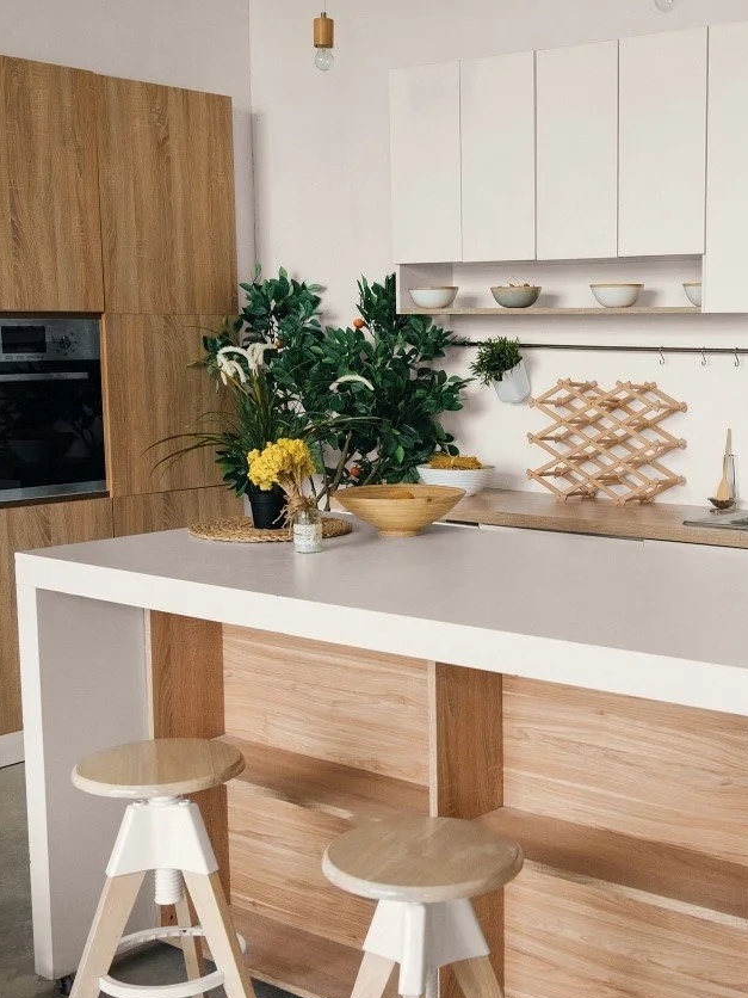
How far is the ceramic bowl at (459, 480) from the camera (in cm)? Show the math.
Edge pixels: (418, 473), (490, 475)
Actual size ≈ 26.1 cm
Apparent size = √((490 - 418)² + (475 - 473)²) = 72 px
Focal length ≈ 1330 px
Distance from the camera = focal length × actual size / apparent size = 1330 × 26.1 / 72 = 482.1 cm
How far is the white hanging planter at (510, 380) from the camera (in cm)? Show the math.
Edge pixels: (523, 359), (522, 404)
Actual size ≈ 16.8 cm
Apparent size = √((523 - 522)² + (404 - 359)²) = 45 px
Distance from the camera = focal length × actual size / apparent size = 1330 × 16.8 / 45 = 496.5 cm
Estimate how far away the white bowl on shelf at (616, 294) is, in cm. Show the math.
Edge pixels: (590, 290), (643, 290)
Actual size ≈ 17.8 cm
Apparent size = 643 - 590 = 53 px
Distance from the camera = focal length × actual size / apparent size = 1330 × 17.8 / 53 = 446.7 cm
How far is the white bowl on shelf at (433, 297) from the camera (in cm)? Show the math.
Edge pixels: (409, 296), (457, 293)
Actual size ≈ 17.6 cm
Apparent size = √((457 - 409)² + (296 - 293)²) = 48 px
Distance from the camera = focal length × actual size / apparent size = 1330 × 17.6 / 48 = 487.7 cm
